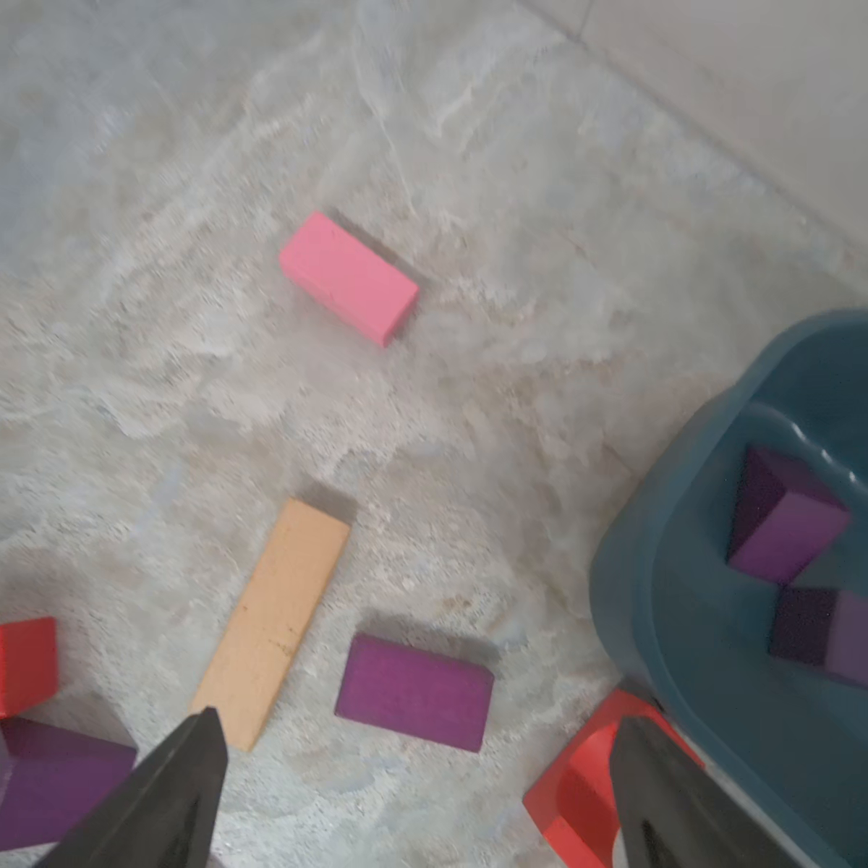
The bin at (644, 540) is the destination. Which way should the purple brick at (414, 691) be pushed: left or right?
right
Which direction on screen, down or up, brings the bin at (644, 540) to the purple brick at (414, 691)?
down
